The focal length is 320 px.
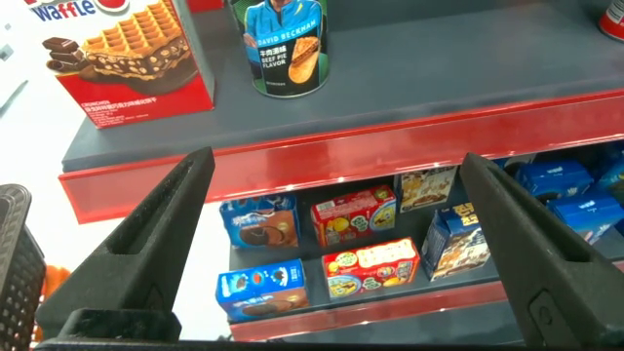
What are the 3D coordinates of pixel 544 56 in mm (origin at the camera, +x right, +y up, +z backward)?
(191, 101, -258)

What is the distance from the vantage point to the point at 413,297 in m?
0.535

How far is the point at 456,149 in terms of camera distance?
0.233 m

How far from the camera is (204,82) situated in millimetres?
226

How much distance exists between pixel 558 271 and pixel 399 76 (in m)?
0.208

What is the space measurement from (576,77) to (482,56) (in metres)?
0.068

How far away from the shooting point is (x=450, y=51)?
272 millimetres

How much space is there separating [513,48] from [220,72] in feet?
0.828

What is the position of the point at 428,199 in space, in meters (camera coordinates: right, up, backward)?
(0.232, -0.039, -0.632)

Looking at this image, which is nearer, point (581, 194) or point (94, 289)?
point (94, 289)

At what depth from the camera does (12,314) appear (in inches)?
9.86

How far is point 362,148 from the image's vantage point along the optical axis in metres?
0.226

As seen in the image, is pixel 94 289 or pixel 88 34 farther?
pixel 88 34

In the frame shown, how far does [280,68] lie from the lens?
0.227 meters

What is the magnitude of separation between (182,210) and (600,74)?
0.995ft

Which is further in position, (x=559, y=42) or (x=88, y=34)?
(x=559, y=42)

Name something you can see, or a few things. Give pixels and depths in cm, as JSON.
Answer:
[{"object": "waffle box", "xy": [128, 49], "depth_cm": 19.7}]

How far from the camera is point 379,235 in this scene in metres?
0.616
